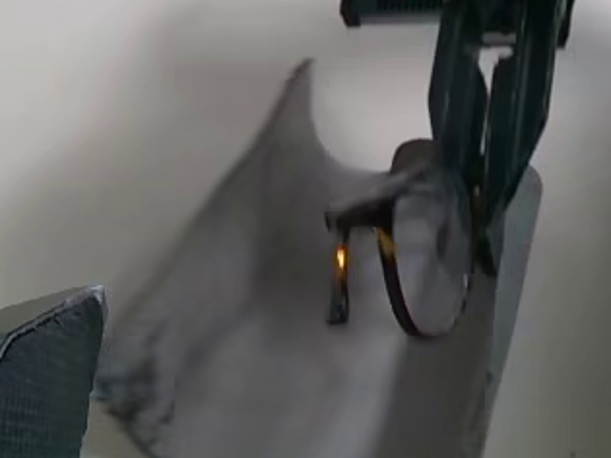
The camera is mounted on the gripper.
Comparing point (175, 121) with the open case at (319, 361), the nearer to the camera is the open case at (319, 361).
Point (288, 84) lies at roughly 13.5 in from the camera.
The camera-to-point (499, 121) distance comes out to 9.1 in.
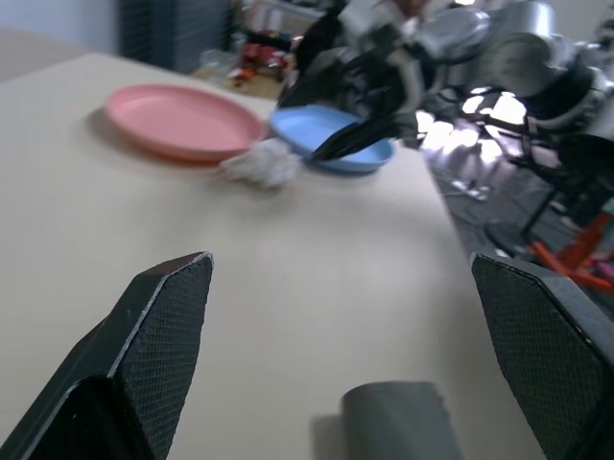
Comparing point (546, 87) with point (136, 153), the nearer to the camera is point (546, 87).
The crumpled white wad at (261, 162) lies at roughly 16.6 in from the camera.
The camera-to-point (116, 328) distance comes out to 2.5 in.
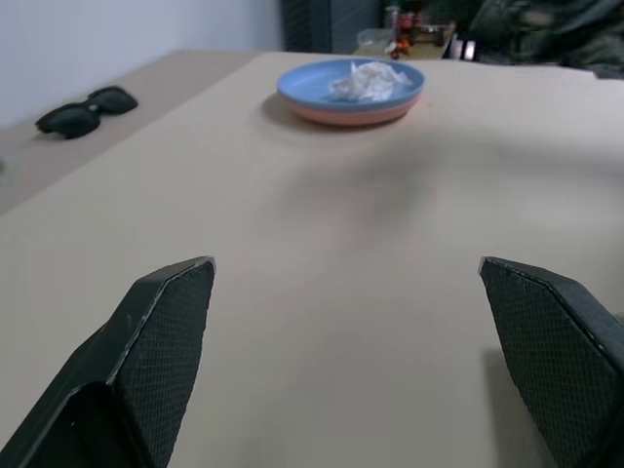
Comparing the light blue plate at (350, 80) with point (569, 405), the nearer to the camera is point (569, 405).
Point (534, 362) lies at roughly 3.0 in from the camera.
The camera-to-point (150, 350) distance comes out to 2.6 in.
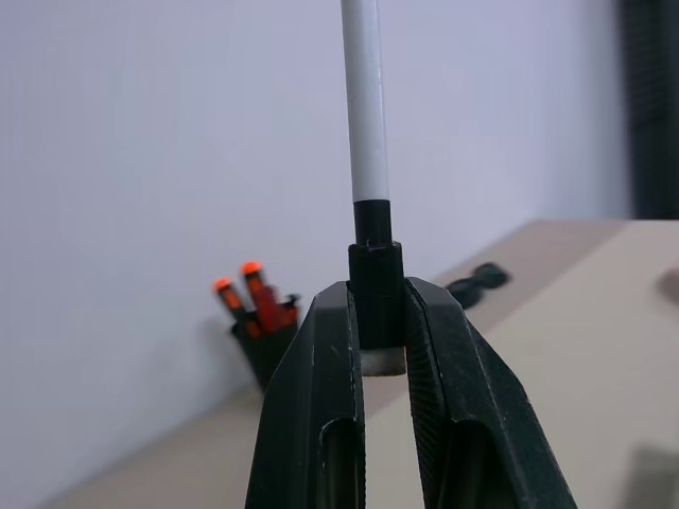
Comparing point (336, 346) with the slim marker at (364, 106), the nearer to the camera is point (336, 346).
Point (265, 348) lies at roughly 17.7 in from the camera.
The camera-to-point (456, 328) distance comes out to 3.0 in.
